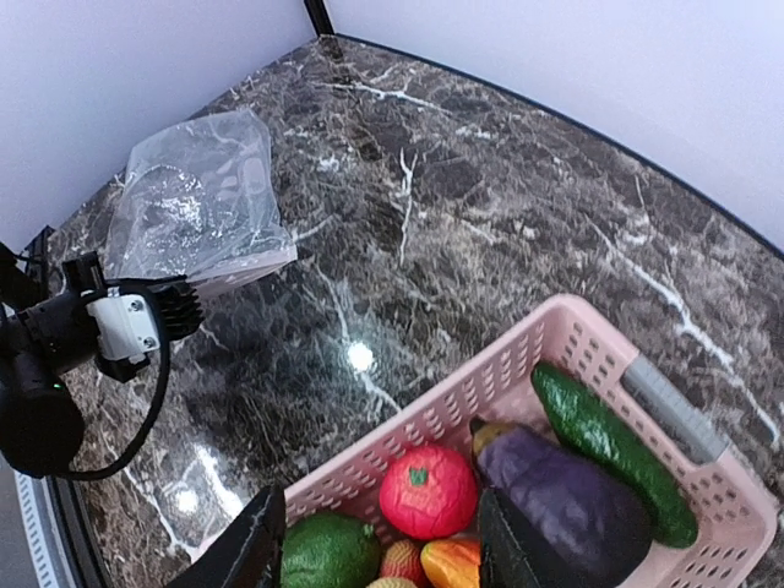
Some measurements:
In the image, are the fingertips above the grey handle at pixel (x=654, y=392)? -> No
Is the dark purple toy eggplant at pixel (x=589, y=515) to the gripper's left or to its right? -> Right
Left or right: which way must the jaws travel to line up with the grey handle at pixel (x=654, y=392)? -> Right
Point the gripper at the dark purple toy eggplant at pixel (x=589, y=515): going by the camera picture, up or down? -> Down
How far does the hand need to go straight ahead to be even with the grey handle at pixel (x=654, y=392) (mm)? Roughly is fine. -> 97 millimeters
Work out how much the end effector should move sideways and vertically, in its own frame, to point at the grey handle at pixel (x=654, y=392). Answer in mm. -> 157 millimeters right / 51 millimeters down
